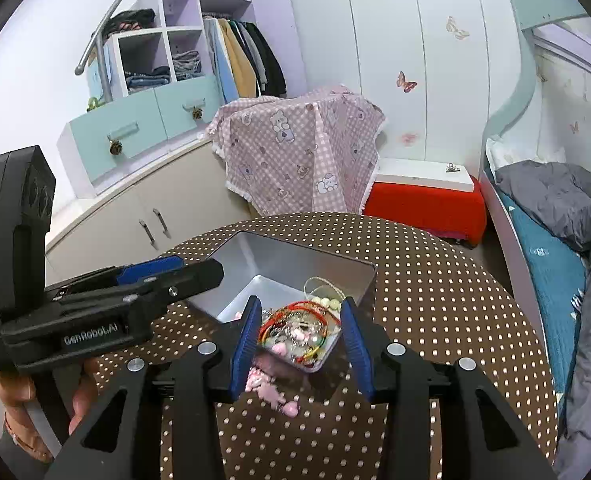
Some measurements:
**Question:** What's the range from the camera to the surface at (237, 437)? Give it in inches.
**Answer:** 5.4 inches

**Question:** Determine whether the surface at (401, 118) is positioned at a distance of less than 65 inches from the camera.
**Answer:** Yes

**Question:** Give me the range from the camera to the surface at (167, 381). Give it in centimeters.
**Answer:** 6.3 centimeters

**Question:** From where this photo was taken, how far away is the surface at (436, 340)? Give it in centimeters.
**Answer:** 17.2 centimeters

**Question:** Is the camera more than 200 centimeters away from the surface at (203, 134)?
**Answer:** No

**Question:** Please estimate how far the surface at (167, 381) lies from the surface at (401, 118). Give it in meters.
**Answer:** 1.525 meters

